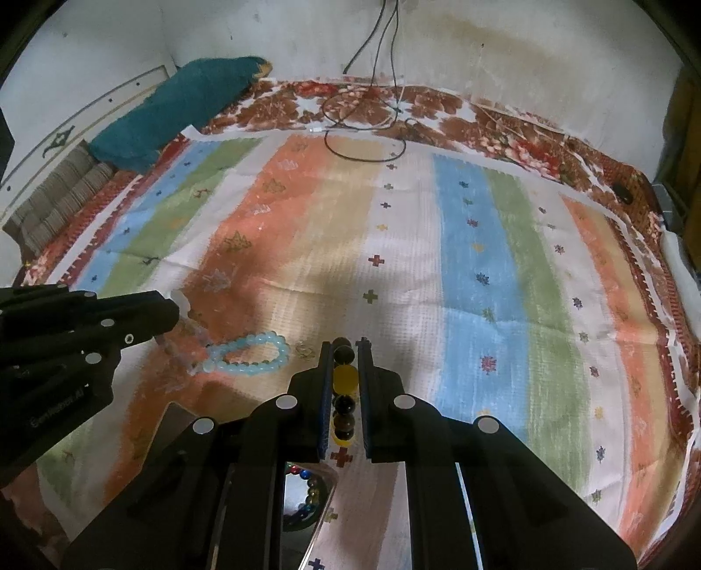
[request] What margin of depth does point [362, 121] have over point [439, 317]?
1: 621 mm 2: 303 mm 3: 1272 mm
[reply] 2
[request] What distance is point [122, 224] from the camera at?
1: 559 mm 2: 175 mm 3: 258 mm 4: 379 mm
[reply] 4
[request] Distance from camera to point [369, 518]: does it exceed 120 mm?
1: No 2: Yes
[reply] 2
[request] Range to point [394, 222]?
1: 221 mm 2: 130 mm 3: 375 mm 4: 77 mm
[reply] 3
